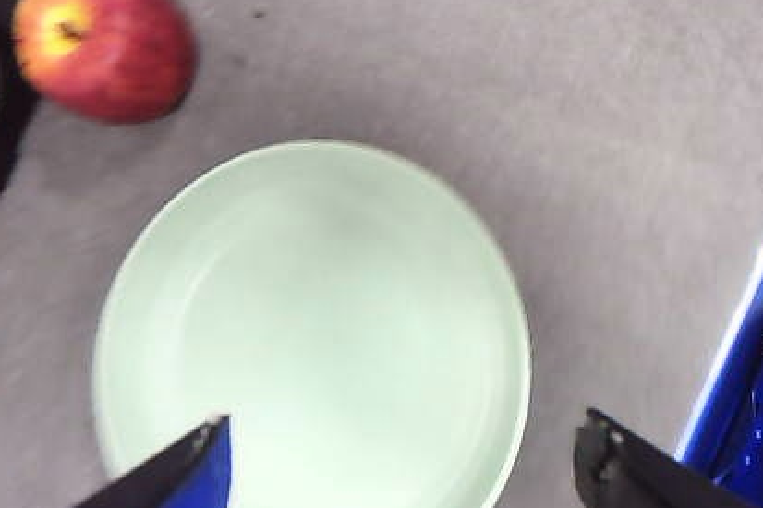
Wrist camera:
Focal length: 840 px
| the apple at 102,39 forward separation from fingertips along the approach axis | 25.5 centimeters. |
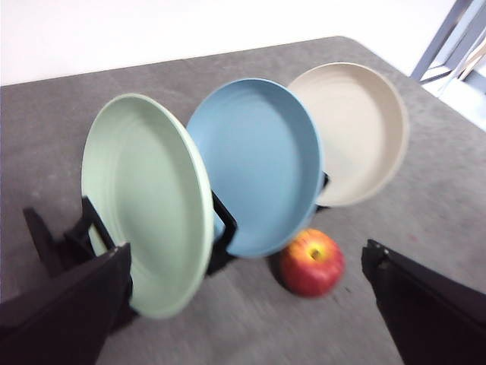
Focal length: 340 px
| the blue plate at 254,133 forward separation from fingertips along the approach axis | 29.3 centimeters. |
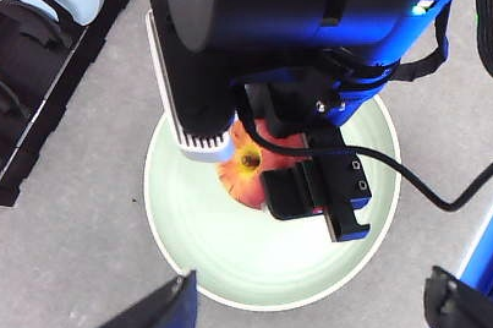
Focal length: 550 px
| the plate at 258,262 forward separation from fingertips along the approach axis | 25.8 centimeters. |
